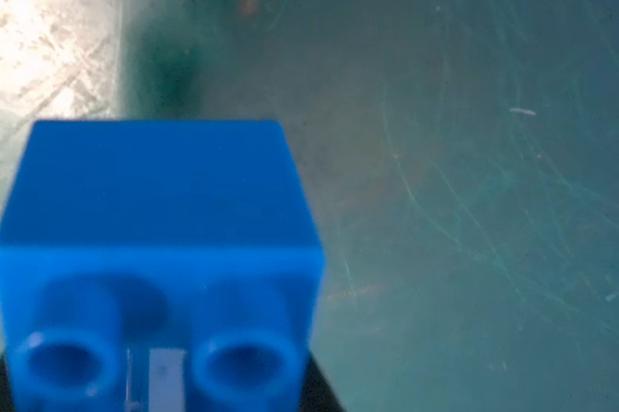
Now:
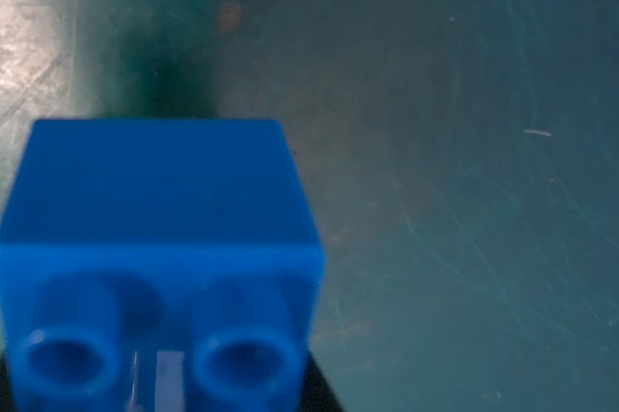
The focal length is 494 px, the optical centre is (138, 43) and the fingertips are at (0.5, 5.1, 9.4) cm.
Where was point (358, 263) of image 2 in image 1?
[365, 227]
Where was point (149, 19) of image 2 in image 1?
[181, 6]
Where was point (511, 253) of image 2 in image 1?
[506, 225]
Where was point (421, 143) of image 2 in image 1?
[417, 118]
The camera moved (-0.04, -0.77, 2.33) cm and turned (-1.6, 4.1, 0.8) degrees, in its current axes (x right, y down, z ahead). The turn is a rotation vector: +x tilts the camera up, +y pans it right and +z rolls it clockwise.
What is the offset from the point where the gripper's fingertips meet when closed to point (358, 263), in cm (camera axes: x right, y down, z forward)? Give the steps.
In image 1: (365, 227)
Lens distortion: small
Corrected for the turn = (365, 227) rotated by (1.6, -4.1, -0.8) degrees = (324, 204)
Disparity in y = 204 − 263 = -59 px
Pixels from centre = 204 − 43 = 161 px
Depth = (focal length × move down − pixels from centre × move ahead) ÷ disparity = (494 × (-0.77) − 161 × 2.33) ÷ (-59) = (-380.38 − 375.13) ÷ (-59) = -755.51 ÷ (-59) = 12.8 cm
Right of the camera ≈ 5.7 cm
Down from the camera ≈ 5.3 cm
Offset = (right, down, depth) − fingertips = (5.7, 5.3, 12.8) − (0.5, 5.1, 9.4) = (5.2, 0.2, 3.4) cm
Would closing now pinch that exact spot? no
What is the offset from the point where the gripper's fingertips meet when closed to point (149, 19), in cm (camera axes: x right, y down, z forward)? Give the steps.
In image 1: (181, 6)
Lens distortion: small, but non-square pixels can throw off triangulation
Depth ≈ 10.1 cm
Right of the camera = (x − centre x) × depth ÷ focal length = (149 − 138) × 10.1 ÷ 494 = 0.2 cm
Down from the camera = (y − centre y) × depth ÷ focal length = (19 − 43) × 10.1 ÷ 494 = -0.5 cm
Offset = (right, down, depth) − fingertips = (0.2, -0.5, 10.1) − (0.5, 5.1, 9.4) = (-0.3, -5.6, 0.7) cm
Would closing now pinch that exact spot? no
